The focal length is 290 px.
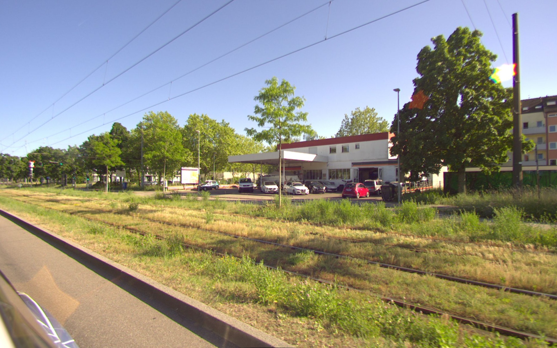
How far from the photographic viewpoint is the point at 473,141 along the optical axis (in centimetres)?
1988

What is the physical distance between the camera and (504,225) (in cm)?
761

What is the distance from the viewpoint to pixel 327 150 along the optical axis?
138 feet

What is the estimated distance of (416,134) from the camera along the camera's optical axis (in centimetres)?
2048

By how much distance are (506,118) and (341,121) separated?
177 ft

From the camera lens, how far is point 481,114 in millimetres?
19576

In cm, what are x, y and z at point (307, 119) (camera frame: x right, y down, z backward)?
(154, -245, -1351)

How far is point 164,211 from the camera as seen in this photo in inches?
504

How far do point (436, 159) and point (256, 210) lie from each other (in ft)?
49.7

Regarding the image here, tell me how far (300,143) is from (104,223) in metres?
37.5

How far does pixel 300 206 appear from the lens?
37.6 feet

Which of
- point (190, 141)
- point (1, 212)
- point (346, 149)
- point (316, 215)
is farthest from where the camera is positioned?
point (190, 141)

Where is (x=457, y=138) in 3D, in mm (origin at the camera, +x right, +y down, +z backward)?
(13728, -2532, -21705)

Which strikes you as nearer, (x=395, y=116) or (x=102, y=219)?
(x=102, y=219)

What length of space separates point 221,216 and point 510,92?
22.3m

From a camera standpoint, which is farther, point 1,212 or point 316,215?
point 1,212

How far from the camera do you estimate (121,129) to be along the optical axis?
61863 millimetres

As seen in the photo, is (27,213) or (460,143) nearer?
(27,213)

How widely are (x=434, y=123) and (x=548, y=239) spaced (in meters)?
17.4

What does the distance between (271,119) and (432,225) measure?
8111 millimetres

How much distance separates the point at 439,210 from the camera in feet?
32.7

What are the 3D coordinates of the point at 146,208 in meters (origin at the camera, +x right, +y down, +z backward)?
(-6.70, 1.81, -15.22)

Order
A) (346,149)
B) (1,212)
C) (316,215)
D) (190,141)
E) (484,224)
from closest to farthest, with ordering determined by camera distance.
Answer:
(484,224) → (316,215) → (1,212) → (346,149) → (190,141)
